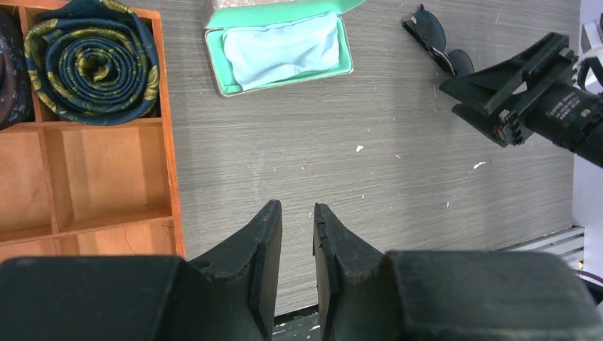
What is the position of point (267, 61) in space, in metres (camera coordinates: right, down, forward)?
(-0.036, -0.119, 0.329)

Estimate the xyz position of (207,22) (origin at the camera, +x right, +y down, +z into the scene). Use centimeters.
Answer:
(-8.4, -13.4, 27.3)

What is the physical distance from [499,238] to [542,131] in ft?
0.863

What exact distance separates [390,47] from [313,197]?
221 millimetres

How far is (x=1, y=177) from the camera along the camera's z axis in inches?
9.73

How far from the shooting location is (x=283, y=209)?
0.357 meters

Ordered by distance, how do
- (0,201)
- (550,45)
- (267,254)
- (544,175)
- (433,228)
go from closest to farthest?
(267,254)
(0,201)
(550,45)
(433,228)
(544,175)

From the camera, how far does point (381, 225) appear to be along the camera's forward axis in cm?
41.7

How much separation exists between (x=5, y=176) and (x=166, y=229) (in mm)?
132

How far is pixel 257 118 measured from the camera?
1.103ft

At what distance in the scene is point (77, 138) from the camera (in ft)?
0.874

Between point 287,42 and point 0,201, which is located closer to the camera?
point 0,201

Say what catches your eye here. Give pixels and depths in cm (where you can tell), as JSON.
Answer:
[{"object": "orange tray", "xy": [168, 142], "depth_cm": 25.6}, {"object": "pale blue cloth", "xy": [284, 50], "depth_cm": 33.5}, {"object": "open case", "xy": [277, 14], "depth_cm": 28.8}, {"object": "rolled tie", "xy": [91, 60]}, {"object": "grey table", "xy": [320, 156], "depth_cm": 37.2}]

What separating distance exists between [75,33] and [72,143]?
93 millimetres

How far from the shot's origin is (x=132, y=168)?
0.940 feet

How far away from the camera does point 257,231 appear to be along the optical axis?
0.103 m

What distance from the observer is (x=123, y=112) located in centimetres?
23.8

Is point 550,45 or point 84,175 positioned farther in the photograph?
point 550,45
